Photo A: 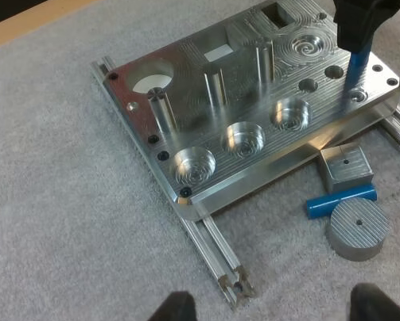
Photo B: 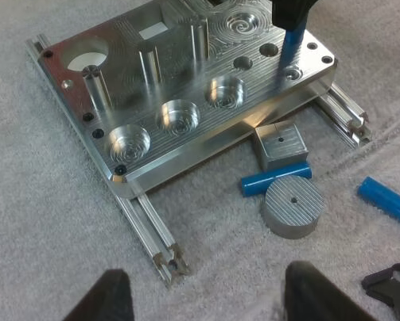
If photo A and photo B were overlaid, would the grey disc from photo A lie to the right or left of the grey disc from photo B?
right

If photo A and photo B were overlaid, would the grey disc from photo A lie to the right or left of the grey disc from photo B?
right

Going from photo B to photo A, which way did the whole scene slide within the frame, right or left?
right

